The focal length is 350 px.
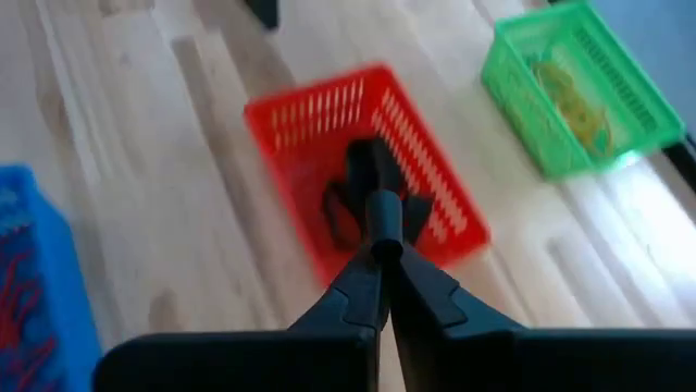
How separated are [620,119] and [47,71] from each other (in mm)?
496

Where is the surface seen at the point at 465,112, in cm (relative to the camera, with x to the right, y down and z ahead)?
(10.5, -7.8, 33.2)

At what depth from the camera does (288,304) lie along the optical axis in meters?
0.247

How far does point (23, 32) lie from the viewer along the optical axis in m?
0.283

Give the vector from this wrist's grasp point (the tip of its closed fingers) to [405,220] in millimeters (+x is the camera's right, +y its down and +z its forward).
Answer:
(25, -1, 139)

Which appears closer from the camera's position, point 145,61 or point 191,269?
point 191,269

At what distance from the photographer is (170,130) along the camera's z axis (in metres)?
0.276

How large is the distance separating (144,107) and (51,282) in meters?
0.154

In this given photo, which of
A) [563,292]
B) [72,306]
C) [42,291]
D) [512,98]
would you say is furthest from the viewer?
[512,98]

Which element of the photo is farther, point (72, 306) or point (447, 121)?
point (447, 121)

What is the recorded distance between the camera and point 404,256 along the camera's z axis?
3.57 inches

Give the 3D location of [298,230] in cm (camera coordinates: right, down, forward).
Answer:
(-3.3, 2.0, 21.0)

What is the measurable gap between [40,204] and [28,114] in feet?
0.366

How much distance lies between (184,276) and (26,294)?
9.1 centimetres

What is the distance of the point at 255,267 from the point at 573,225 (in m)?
0.271

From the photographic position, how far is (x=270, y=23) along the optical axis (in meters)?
0.203

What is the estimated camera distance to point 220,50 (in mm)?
308

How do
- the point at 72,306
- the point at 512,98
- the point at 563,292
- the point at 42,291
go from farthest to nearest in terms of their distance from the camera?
the point at 512,98, the point at 563,292, the point at 42,291, the point at 72,306

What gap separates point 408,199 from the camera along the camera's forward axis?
25.1cm

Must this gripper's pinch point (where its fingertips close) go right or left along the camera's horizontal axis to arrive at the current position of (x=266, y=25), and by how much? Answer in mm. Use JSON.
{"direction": "left", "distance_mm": 61}

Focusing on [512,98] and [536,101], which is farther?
[512,98]

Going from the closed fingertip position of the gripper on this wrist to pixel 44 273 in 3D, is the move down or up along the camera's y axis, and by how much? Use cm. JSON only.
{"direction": "down", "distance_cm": 2.1}

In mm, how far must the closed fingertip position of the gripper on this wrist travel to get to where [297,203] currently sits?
172

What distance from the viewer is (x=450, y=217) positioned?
253 mm

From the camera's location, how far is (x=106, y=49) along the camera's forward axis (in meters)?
0.290

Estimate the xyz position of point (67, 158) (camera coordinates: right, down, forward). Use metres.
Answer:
(-0.209, -0.027, 0.255)

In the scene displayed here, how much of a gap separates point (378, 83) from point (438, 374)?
0.238m
